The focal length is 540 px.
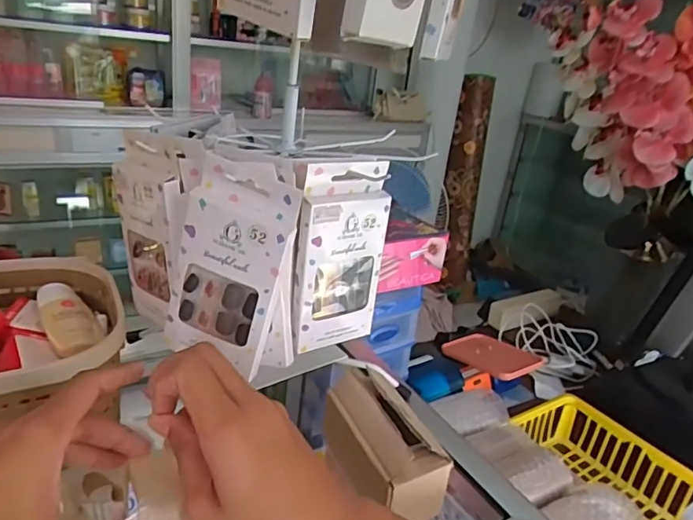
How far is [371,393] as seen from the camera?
40.1 cm

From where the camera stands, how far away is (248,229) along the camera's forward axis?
1.074ft

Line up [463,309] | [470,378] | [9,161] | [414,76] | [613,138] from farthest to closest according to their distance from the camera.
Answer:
[463,309], [414,76], [9,161], [613,138], [470,378]

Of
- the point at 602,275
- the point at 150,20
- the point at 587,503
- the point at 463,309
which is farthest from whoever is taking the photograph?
the point at 463,309

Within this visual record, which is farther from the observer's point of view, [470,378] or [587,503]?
[470,378]

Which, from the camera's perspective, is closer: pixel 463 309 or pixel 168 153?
pixel 168 153

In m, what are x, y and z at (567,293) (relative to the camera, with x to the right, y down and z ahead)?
(1.080, 0.163, 2.617)

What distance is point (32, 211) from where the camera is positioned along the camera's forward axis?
160.8 centimetres

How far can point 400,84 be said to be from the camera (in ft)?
7.00

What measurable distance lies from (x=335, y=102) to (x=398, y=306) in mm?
1687

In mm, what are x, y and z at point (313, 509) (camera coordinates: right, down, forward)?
(-16, 117, 252)

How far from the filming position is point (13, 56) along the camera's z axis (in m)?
1.68

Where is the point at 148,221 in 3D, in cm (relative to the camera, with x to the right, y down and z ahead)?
(-13.6, -2.7, 36.9)

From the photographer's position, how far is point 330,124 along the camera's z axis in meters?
2.02

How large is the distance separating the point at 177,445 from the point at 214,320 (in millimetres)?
103

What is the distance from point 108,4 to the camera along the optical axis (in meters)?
1.70

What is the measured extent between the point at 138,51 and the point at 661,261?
1.68m

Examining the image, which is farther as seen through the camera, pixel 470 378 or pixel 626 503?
pixel 470 378

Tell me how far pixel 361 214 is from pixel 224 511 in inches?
8.25

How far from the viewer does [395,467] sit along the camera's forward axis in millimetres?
351

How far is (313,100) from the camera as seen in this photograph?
2197mm

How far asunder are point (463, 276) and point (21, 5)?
2.02 metres

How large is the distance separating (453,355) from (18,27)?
1.58 meters
